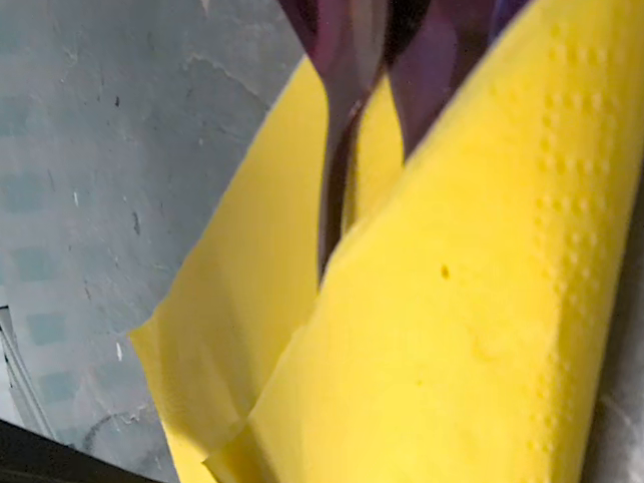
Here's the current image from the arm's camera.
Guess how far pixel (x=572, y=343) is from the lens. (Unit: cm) 6.6
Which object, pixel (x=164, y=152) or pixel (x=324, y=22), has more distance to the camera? pixel (x=164, y=152)
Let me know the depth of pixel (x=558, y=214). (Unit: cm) 6.4
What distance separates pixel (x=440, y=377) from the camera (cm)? 8.1
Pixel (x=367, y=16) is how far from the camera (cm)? 9.0
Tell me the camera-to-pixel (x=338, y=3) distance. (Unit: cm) 9.2
